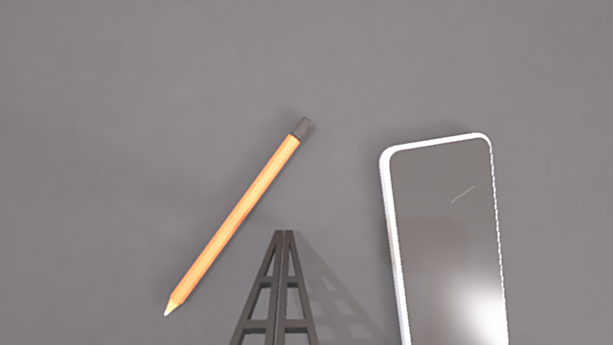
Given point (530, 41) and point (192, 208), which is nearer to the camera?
point (192, 208)

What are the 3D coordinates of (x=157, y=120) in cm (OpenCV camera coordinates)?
(-7.7, -2.7, 12.2)

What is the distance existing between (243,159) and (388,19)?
0.12 metres

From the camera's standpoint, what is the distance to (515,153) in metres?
0.16

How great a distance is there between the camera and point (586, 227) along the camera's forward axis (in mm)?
171

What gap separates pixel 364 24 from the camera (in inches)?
5.35

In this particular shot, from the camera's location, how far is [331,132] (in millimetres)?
137

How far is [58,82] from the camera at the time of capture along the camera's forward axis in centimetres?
11.4

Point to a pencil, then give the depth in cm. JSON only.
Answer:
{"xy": [238, 214], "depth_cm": 12.5}

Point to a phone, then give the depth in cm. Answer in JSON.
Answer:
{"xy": [444, 241], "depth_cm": 14.4}

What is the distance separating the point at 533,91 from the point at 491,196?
0.255ft

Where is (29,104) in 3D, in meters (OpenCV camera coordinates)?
(-0.133, -0.032, 0.113)

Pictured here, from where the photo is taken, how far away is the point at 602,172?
170mm

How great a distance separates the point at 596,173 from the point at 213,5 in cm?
27.4

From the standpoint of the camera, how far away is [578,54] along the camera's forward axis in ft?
0.53

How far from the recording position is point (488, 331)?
0.15 m

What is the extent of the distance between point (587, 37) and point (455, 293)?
0.636ft

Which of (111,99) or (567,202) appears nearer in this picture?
(111,99)
